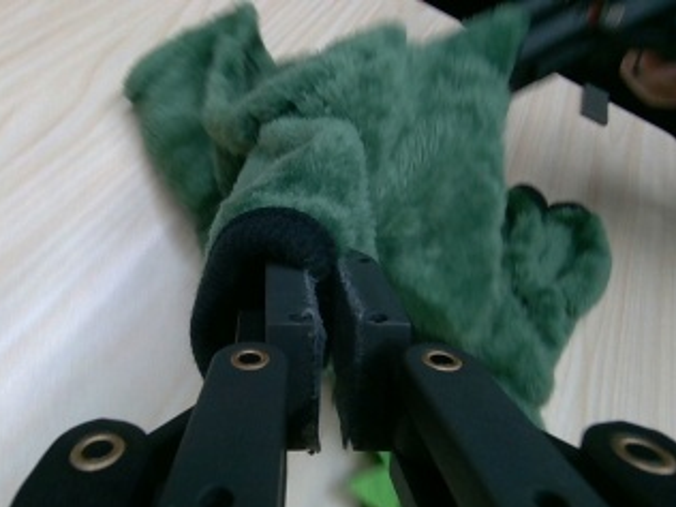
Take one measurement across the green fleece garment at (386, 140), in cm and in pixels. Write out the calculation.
Real size ≈ 24.2 cm
Edges: (184, 34), (608, 257)
Size in the image = √((608 - 184)² + (257 - 34)²) = 479 px
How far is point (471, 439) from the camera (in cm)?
5.5
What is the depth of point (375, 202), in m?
0.132
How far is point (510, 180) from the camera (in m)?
0.289
